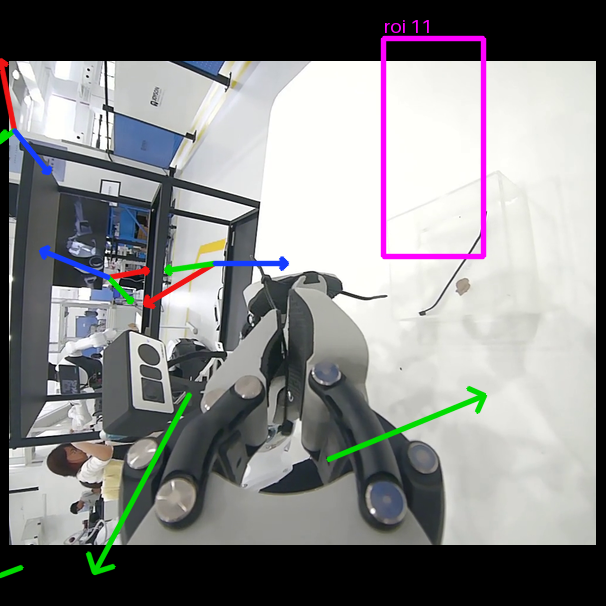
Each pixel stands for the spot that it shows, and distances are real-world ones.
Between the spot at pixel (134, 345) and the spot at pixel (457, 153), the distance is 310 millimeters.
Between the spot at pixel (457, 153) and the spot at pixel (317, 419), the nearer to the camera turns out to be the spot at pixel (317, 419).
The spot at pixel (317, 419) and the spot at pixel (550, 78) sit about 290 millimeters from each other.
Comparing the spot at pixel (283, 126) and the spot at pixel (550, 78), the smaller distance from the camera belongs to the spot at pixel (550, 78).
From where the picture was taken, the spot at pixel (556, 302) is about 190 millimeters away.
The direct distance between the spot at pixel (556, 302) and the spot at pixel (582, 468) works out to 104 millimeters.
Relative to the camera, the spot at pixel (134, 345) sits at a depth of 190 millimeters.
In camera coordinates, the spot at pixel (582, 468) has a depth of 170 millimeters.
